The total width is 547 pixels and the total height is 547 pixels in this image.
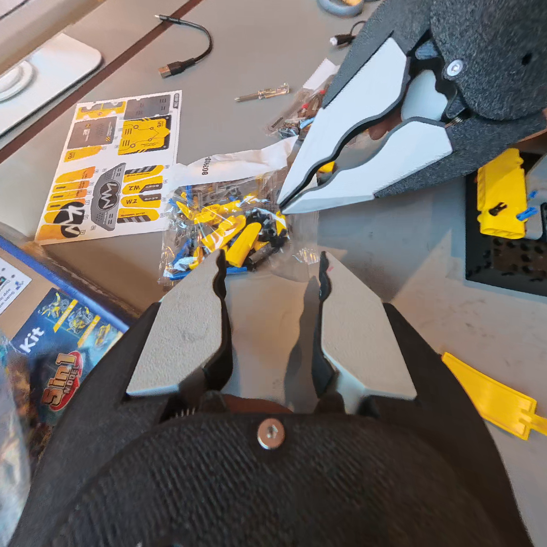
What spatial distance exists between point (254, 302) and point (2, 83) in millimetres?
421

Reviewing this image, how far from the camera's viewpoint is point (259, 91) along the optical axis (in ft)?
0.833

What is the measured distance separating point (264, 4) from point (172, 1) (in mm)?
146

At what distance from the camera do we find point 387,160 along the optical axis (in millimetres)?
129

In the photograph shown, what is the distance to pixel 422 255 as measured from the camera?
179mm

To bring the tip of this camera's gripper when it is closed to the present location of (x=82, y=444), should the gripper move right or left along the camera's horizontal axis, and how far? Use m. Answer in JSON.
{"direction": "left", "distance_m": 0.043}

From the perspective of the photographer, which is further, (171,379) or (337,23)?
(337,23)

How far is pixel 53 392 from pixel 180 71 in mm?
352

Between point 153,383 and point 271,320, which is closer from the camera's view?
point 153,383

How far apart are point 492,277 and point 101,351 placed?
0.907ft

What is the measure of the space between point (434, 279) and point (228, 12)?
0.442 metres

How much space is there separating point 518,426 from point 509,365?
0.034 meters

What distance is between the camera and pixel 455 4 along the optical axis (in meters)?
0.097

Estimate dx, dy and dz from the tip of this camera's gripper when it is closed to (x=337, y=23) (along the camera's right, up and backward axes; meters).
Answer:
(0.082, 0.304, -0.141)

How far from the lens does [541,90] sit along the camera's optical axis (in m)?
0.096

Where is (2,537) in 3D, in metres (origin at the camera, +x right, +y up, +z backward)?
(-0.112, -0.109, -0.095)

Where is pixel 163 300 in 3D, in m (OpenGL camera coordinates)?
(-0.044, -0.011, -0.092)

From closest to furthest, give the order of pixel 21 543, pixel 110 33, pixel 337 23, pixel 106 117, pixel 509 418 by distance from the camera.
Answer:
pixel 21 543 < pixel 509 418 < pixel 106 117 < pixel 337 23 < pixel 110 33

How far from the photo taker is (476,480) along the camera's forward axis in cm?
4.6

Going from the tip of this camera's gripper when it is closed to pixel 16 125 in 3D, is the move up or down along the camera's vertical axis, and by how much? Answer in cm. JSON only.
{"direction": "up", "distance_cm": 16.0}

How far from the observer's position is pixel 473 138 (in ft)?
0.366

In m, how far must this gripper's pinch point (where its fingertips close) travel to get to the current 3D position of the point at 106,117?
0.276

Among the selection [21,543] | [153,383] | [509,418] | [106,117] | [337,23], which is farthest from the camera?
[337,23]

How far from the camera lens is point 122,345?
0.074 meters

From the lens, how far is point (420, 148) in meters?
0.121

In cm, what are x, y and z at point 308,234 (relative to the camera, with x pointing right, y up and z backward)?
(3.0, 3.3, -19.2)

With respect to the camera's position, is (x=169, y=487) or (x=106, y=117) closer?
(x=169, y=487)
